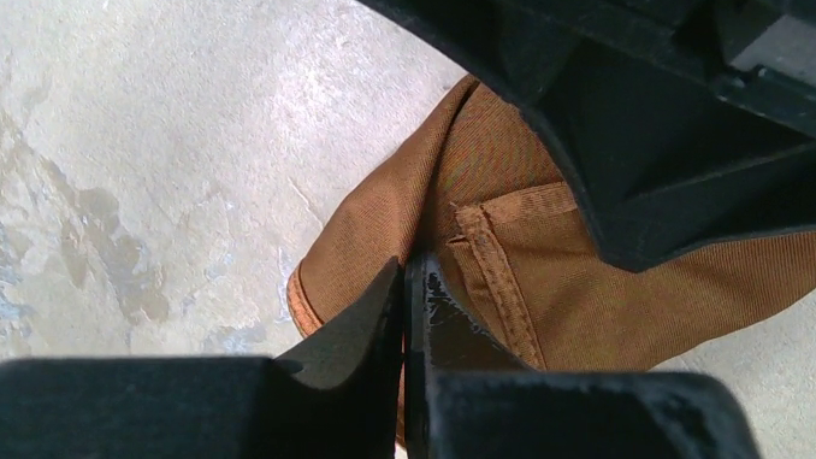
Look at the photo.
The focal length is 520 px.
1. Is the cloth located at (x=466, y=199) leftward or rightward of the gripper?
Right, as far as I can tell.
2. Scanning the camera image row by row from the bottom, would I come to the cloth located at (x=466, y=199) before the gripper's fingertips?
No.
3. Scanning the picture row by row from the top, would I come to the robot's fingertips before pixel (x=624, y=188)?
No.
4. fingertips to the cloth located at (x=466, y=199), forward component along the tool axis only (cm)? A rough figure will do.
Looks like 1 cm.
